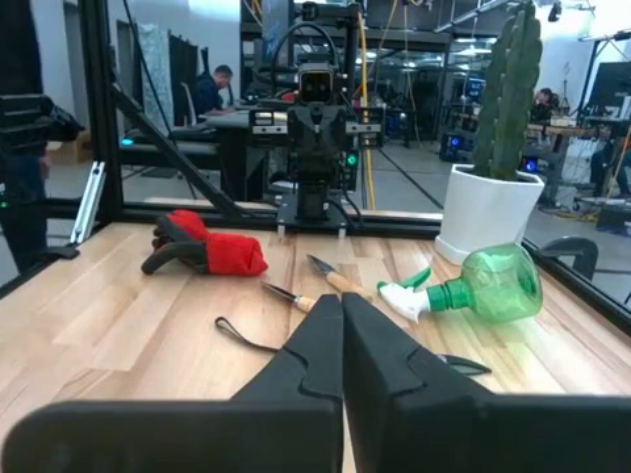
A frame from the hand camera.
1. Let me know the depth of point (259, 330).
It's about 44.8 centimeters away.
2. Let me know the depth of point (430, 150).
It's about 630.6 centimeters away.
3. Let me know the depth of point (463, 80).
It's about 589.2 centimeters away.
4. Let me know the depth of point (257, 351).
It's about 41.1 centimeters away.
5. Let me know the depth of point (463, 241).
It's about 65.5 centimeters away.
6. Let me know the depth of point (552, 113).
It's about 523.0 centimeters away.
